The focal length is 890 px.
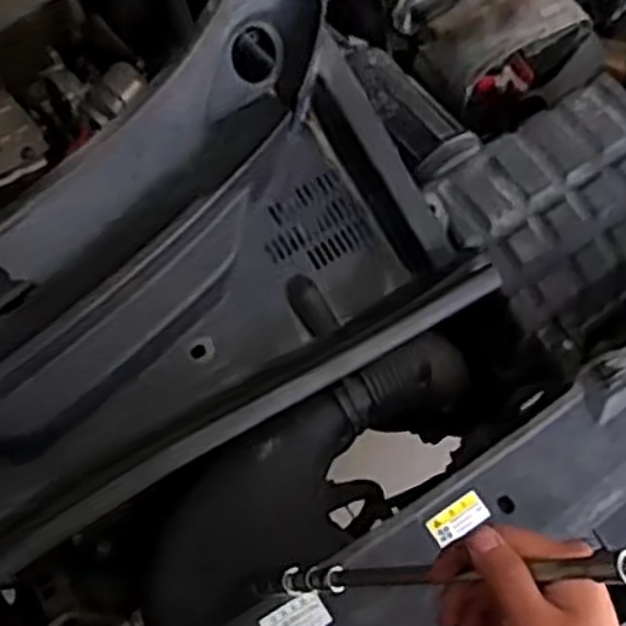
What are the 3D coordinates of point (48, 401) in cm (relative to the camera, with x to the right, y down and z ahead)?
(-19.2, 6.5, 63.7)

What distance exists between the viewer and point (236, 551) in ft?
2.237

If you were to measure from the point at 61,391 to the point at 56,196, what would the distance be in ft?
0.444

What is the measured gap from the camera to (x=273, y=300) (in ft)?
2.591

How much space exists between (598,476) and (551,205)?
0.293 metres

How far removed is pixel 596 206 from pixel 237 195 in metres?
0.413

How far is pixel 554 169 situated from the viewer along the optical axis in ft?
3.072

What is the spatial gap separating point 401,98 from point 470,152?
9.4cm

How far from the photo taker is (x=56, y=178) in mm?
637

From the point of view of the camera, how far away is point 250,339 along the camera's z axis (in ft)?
2.553

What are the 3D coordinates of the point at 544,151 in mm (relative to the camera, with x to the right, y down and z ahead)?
(232, -156, 946)

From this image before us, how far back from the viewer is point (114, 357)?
2.181ft

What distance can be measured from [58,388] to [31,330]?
4.6cm

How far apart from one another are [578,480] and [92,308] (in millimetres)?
416

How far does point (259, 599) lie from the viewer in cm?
66.5

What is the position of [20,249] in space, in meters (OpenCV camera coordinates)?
(-0.203, -0.042, 0.628)

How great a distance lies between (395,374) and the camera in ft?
2.673

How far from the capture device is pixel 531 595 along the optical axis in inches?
18.20
